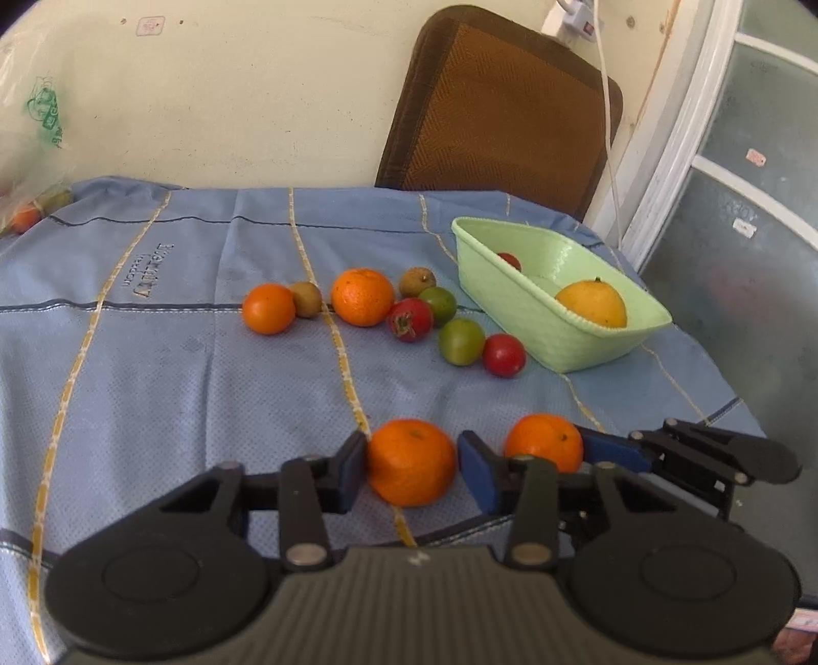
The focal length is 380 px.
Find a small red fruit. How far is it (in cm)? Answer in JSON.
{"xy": [504, 354], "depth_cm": 22.9}
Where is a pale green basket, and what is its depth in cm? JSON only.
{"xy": [561, 340], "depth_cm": 23.8}
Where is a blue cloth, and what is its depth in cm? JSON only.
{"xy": [177, 391], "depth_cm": 15.8}
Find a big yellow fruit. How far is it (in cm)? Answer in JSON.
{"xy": [592, 298], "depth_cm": 25.4}
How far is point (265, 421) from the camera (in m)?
0.163
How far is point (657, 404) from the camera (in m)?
0.271
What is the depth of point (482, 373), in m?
0.235
